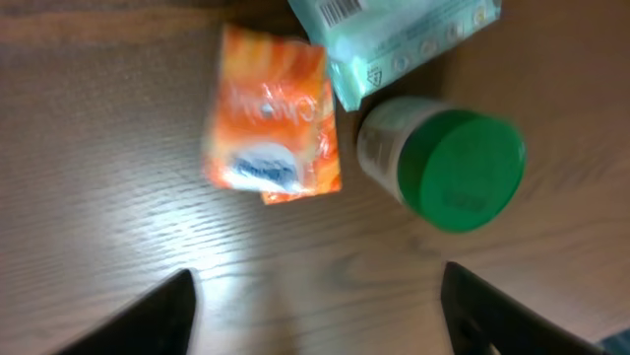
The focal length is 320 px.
The pale green packet at (381, 35) is positioned to the gripper's right.
The forward distance from the fingertips along the tool axis to the pale green packet at (381, 35) is 13.3 cm.
